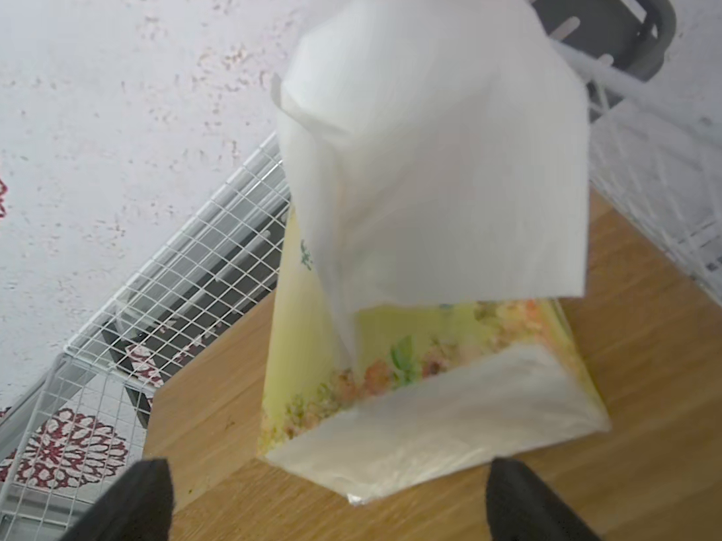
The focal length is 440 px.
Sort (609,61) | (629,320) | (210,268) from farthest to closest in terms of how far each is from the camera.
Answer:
1. (210,268)
2. (609,61)
3. (629,320)

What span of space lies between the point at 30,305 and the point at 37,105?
0.219 meters

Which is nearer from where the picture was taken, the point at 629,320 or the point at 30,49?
the point at 629,320

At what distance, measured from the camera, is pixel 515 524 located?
9.0cm

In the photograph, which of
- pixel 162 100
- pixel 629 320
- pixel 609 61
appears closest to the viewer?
pixel 629 320

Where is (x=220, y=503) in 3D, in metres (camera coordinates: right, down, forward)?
(-0.069, 0.104, 0.218)

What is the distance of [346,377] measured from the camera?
123mm

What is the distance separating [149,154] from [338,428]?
0.322 meters

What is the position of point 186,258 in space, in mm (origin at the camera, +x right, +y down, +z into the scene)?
(-167, -12, 410)

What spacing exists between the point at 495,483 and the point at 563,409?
0.108 feet

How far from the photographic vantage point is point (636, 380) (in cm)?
13.1

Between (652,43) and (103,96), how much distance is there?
371 millimetres

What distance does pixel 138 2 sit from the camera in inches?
11.28

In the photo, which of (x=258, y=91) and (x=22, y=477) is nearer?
(x=258, y=91)

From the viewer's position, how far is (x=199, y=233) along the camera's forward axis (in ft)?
1.303

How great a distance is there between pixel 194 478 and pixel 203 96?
10.10 inches

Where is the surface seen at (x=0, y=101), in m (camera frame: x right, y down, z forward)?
(-0.275, -0.120, 0.308)

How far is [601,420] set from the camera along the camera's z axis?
126 millimetres

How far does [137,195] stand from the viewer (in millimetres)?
383

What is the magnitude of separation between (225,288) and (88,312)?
17.8 cm

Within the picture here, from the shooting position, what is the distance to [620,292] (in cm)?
14.4

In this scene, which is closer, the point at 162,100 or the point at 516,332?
the point at 516,332

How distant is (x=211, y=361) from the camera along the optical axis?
0.959ft
